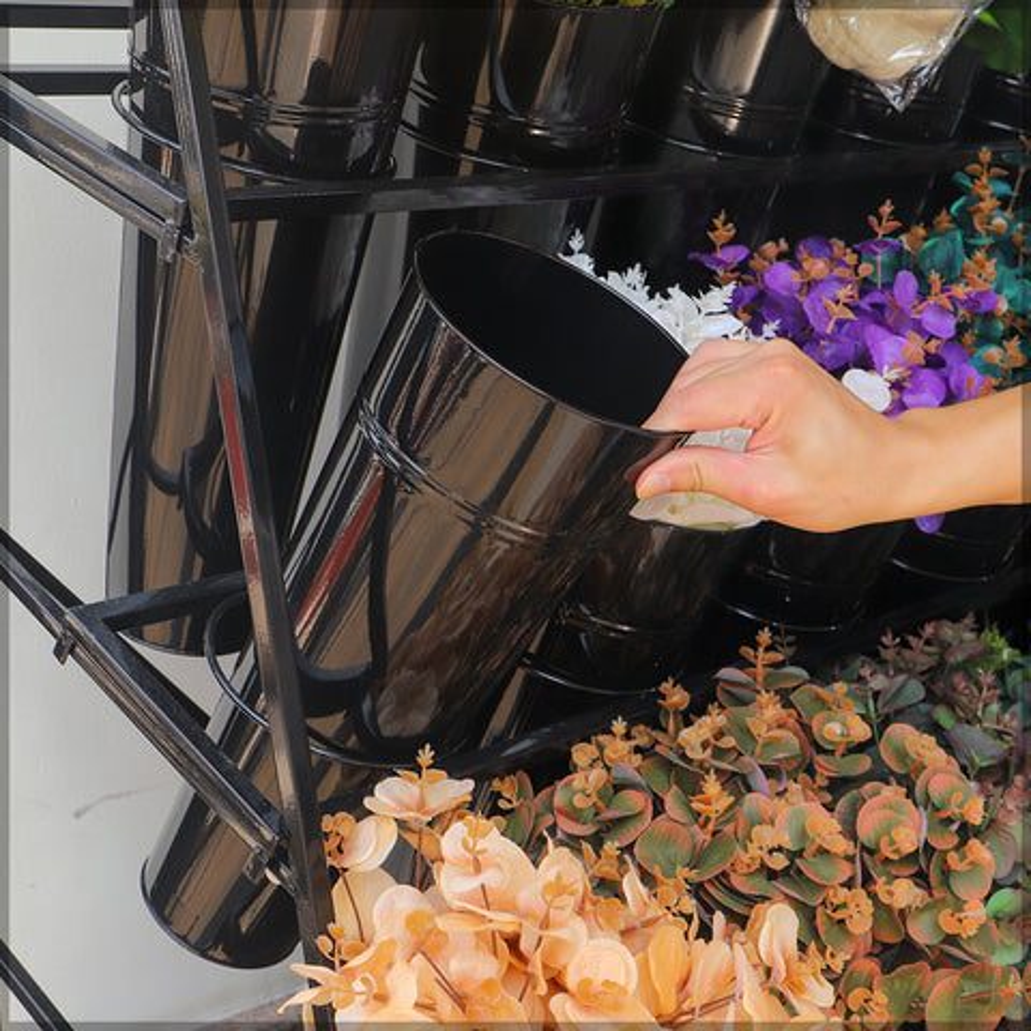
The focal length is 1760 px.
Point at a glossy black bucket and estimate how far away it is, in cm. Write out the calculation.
Location: (434, 542)
Opposite edges: (202, 954), (583, 278)
Size in pixels = √((583 − 202)² + (954 − 278)²) = 776 px
Physical size ≈ 35.0 cm
Depth = focal length × physical size ÷ size in pixels = 1760 × 35.0 ÷ 776 = 79.4 cm
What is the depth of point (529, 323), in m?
0.84
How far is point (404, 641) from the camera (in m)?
0.80
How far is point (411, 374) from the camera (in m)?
0.74
